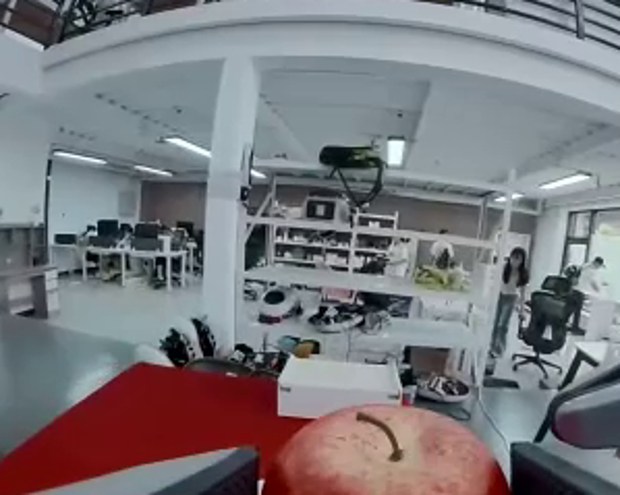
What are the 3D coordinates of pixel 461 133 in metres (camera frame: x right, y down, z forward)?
(1.925, -1.580, 3.771)

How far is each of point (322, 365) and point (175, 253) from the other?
6.233 metres

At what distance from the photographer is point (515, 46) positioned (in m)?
1.838

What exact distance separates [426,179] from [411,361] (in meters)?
1.633

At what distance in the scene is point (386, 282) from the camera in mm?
2458

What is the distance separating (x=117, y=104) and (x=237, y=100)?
2.817m

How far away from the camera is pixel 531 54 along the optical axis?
1811 millimetres

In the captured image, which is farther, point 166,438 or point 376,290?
point 376,290

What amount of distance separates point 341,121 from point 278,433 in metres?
4.286

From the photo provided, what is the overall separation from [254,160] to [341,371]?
2.087 meters

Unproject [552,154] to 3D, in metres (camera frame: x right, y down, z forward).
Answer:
(3.240, -1.433, 3.479)

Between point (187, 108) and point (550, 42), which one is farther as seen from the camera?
point (187, 108)

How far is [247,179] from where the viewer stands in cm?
242.6

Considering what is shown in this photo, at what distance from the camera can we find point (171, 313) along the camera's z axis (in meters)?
4.505

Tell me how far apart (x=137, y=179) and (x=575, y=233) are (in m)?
9.309

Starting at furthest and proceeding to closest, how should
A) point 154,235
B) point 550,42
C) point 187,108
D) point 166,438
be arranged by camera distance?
point 154,235 > point 187,108 > point 550,42 > point 166,438

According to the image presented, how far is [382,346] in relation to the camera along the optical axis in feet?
7.549

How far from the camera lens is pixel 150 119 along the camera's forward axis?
466.8cm

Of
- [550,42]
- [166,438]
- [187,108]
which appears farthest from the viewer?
[187,108]

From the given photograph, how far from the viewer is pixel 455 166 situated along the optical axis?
211.30 inches

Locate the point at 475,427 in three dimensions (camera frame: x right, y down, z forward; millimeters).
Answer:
(994, 1116, 1540)

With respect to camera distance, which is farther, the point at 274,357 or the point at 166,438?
the point at 274,357

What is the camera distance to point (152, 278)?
6477mm
